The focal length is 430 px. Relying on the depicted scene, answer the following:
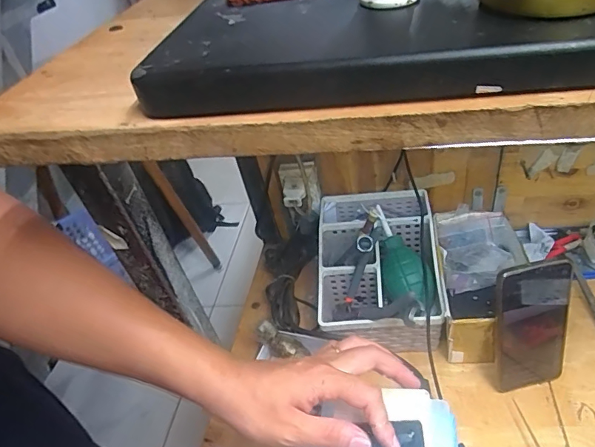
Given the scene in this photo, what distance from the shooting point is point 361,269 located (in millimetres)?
532

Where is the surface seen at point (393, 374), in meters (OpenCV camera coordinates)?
(0.085, 0.132, 0.368)

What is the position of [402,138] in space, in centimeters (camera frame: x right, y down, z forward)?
(5.0, -4.0, 19.8)

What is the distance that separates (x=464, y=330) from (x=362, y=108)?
34.2cm

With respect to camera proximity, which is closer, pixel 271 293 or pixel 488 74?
pixel 488 74

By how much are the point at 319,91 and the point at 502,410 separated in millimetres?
426

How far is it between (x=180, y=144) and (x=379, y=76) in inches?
3.96

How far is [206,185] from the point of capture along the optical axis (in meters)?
1.868

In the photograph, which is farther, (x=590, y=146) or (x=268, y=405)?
(x=590, y=146)

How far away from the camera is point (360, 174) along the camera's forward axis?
607 millimetres

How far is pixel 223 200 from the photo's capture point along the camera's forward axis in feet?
6.239

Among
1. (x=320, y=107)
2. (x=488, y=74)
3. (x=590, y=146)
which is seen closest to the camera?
(x=488, y=74)

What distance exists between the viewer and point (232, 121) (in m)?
0.209

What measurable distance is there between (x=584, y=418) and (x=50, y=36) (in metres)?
2.627

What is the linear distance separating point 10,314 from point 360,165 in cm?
41.6

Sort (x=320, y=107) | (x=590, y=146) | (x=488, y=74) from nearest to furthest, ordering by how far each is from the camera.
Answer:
(x=488, y=74) < (x=320, y=107) < (x=590, y=146)

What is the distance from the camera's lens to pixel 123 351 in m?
0.353

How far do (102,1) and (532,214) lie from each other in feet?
7.494

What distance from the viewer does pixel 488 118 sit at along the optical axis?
182mm

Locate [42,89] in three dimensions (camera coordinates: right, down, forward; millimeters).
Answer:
(-146, -79, 278)

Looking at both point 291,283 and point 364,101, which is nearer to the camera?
point 364,101

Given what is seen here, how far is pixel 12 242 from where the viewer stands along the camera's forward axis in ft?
1.138

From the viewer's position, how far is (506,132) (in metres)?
0.186
